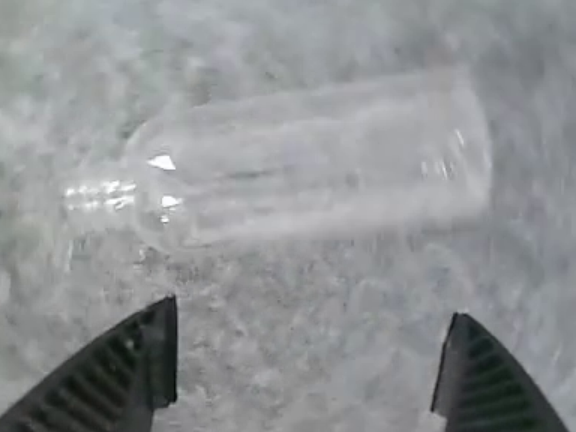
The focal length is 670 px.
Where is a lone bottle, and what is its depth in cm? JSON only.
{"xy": [309, 170], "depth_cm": 21.4}
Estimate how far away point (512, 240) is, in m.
0.224
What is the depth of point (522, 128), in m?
0.213
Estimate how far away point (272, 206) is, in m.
0.217
